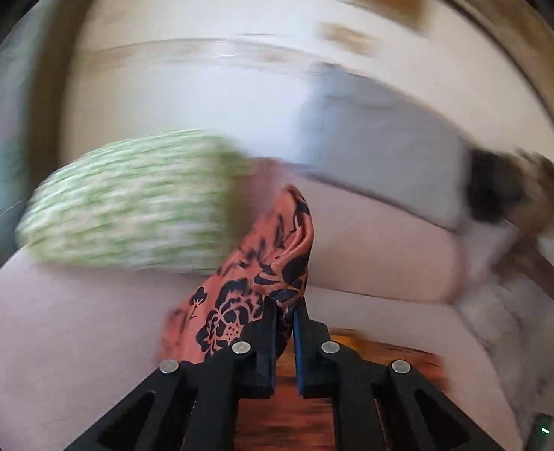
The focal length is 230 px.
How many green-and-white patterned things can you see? Just one
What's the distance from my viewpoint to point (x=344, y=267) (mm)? 521
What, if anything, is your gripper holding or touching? Your gripper is holding a reddish cloth with a dark floral pattern.
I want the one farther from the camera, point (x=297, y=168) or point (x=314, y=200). point (x=297, y=168)
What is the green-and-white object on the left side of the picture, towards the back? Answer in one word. Pillow
